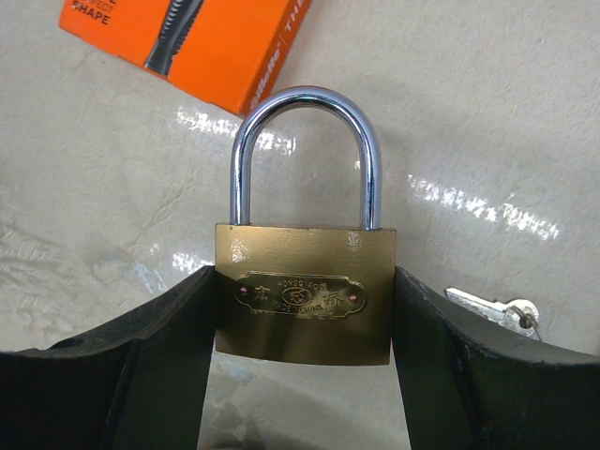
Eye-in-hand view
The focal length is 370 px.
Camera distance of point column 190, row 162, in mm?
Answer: Point column 190, row 162 sits about 191 millimetres away.
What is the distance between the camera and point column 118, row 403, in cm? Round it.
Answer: Close to 7 centimetres.
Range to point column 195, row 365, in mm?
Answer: Estimated at 111 millimetres.
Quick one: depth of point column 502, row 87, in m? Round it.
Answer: Maybe 0.16 metres.
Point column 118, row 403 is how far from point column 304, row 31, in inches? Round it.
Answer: Around 7 inches.
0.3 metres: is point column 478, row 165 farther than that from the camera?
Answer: nope
